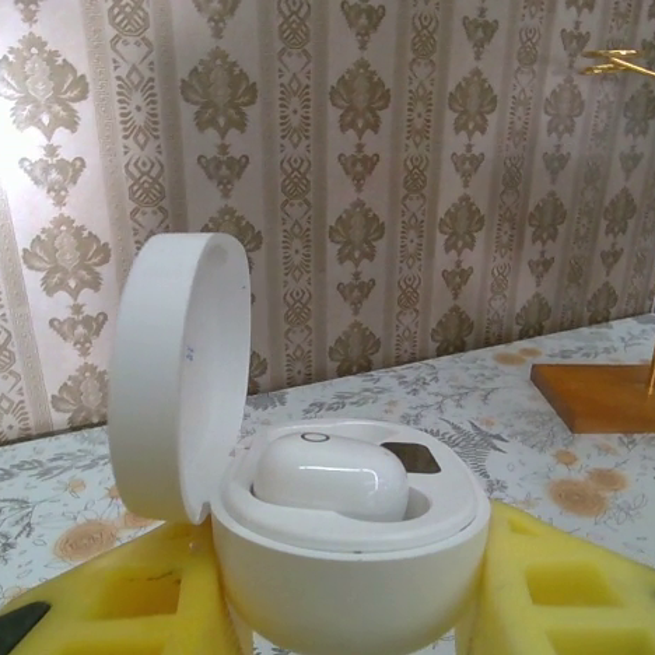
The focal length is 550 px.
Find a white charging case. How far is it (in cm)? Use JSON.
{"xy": [342, 588], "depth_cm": 6.0}
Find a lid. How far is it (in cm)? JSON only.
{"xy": [179, 360], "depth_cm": 5.7}
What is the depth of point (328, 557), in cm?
6.0
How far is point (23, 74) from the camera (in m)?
0.41
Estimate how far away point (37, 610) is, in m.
0.06
